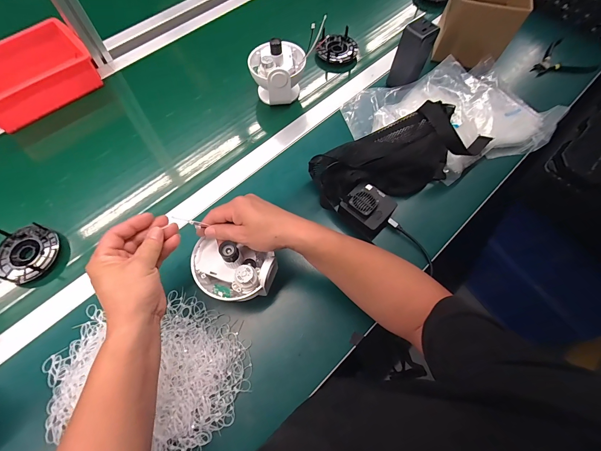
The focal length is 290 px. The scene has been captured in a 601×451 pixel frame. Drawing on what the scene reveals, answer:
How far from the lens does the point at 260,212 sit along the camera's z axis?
1.184 ft

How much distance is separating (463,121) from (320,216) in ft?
1.087

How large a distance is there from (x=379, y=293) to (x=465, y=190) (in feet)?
0.998

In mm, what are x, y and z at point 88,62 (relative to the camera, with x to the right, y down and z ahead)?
(-443, -338, 598)

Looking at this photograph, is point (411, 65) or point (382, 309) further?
point (411, 65)

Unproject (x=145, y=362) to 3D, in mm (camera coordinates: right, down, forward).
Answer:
(-171, 151, 310)

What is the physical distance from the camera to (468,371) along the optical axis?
0.872 feet

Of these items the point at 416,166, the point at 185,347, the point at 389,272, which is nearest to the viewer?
the point at 389,272

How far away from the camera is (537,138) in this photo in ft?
1.852

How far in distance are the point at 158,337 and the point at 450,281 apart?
1.159 metres

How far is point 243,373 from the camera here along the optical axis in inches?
16.33

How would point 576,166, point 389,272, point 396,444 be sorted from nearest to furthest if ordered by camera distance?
point 396,444 < point 389,272 < point 576,166

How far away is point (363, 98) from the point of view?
2.004ft

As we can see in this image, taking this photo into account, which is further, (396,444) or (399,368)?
(399,368)

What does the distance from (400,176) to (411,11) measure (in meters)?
0.520

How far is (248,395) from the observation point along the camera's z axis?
0.404m

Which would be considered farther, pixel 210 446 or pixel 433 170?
pixel 433 170

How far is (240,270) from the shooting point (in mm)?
385

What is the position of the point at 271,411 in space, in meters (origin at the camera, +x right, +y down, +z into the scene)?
(-0.041, 0.262, 0.401)

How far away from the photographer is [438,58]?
25.59 inches

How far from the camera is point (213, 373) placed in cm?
39.8

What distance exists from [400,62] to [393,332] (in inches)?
19.97

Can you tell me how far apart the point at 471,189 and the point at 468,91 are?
0.689 feet
